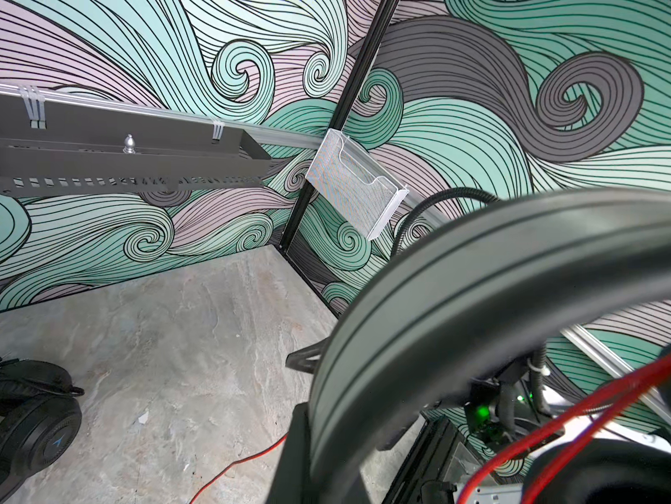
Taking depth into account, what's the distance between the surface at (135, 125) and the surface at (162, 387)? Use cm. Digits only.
45.8
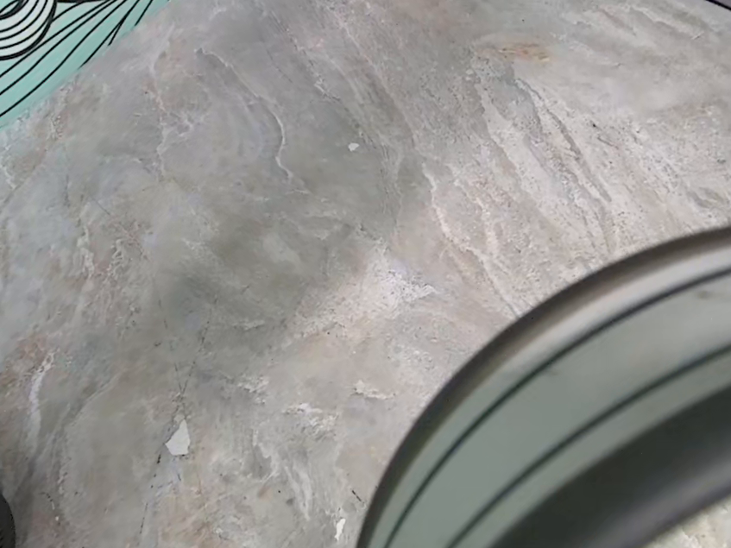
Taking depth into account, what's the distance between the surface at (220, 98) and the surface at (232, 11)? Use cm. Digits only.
10.6
